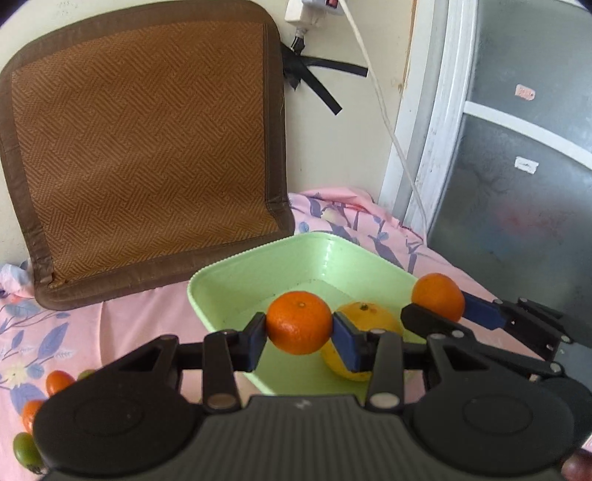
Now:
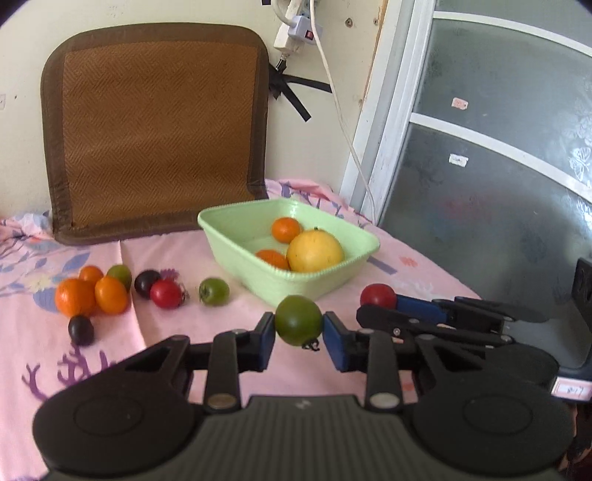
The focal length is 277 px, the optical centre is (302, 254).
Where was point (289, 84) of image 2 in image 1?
[311, 68]
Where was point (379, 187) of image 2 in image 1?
[429, 192]
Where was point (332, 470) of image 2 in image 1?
on the gripper
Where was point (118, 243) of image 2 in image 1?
[100, 310]
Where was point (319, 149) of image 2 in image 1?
[353, 147]
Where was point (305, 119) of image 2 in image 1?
[335, 112]
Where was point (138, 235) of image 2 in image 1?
[126, 293]
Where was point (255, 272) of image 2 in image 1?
hidden
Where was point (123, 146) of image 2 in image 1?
[96, 174]
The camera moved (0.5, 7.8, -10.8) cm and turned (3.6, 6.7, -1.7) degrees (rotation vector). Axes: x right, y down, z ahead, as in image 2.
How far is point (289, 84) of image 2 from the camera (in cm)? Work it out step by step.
Match in image 1: (311, 68)
Lens distortion: too large to triangulate
Estimated depth ≈ 47.0 cm
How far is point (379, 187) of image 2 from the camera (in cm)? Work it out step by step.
Match in image 1: (429, 192)
Lens distortion: too large to triangulate
Estimated depth ≈ 61.8 cm
